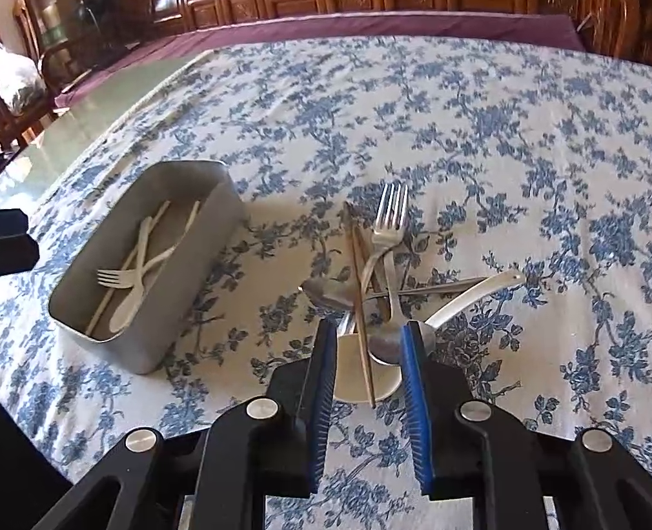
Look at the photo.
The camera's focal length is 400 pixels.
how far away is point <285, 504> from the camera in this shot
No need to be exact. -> ~22 centimeters
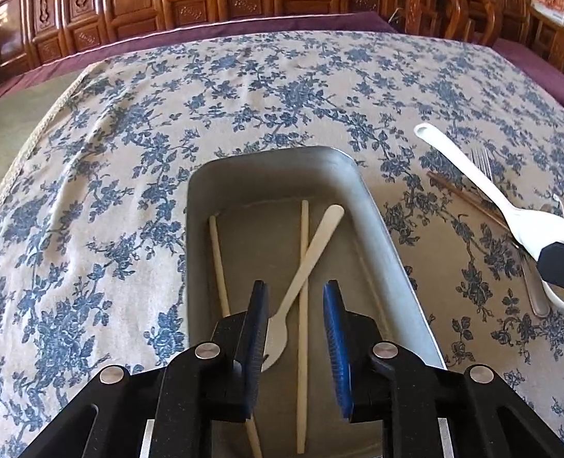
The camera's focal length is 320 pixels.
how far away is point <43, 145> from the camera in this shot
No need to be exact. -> ~36 centimeters
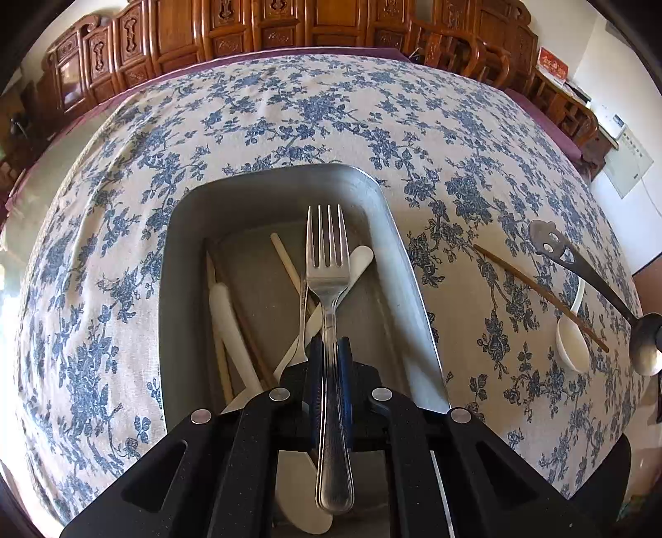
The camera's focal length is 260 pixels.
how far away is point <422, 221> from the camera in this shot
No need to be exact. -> ~20 centimeters
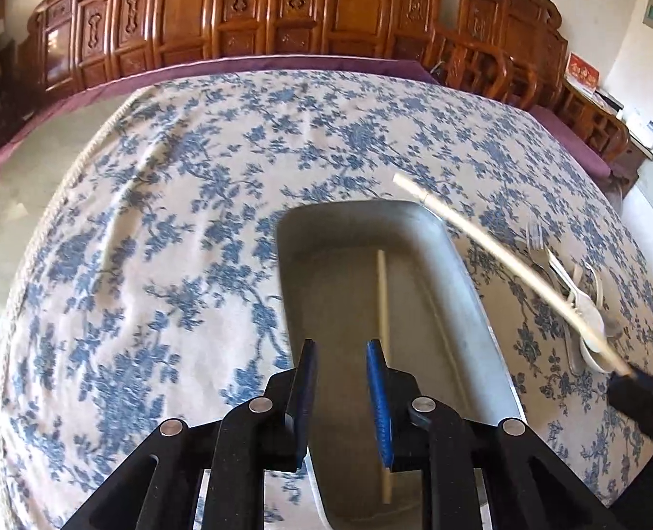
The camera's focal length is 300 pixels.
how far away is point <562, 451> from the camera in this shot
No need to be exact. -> ~15 centimeters
